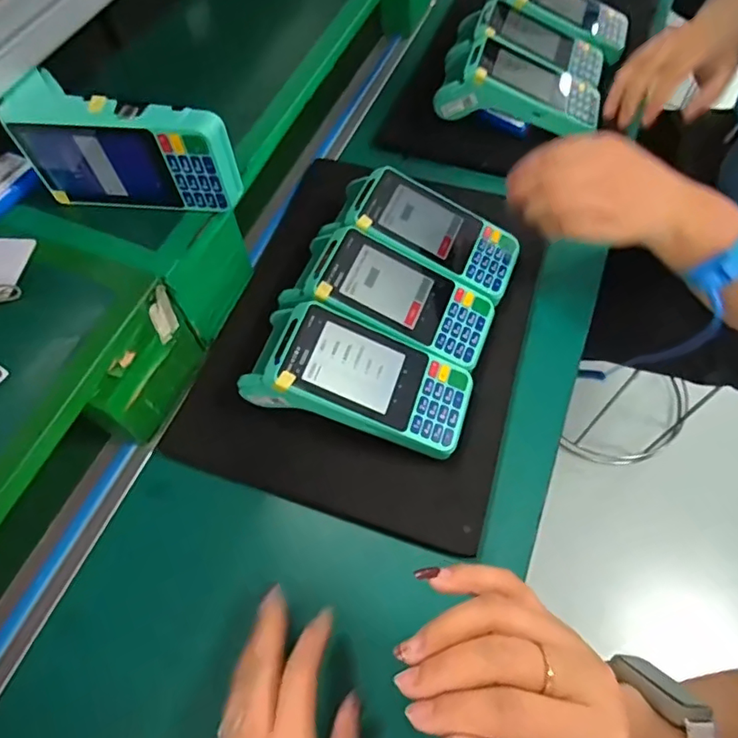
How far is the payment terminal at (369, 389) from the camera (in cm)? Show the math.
Opposite edges: (263, 346), (469, 406)
Actual size ≈ 16.3 cm
Apparent size = √((469 - 263)² + (406 - 346)²) = 215 px
Focal length ≈ 520 px
Depth = focal length × actual size / apparent size = 520 × 16.3 / 215 = 39.4 cm
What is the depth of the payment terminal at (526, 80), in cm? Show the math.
Opposite edges: (435, 93), (599, 115)
Actual size ≈ 18.2 cm
Apparent size = √((599 - 435)² + (115 - 93)²) = 165 px
Depth = focal length × actual size / apparent size = 520 × 18.2 / 165 = 57.4 cm
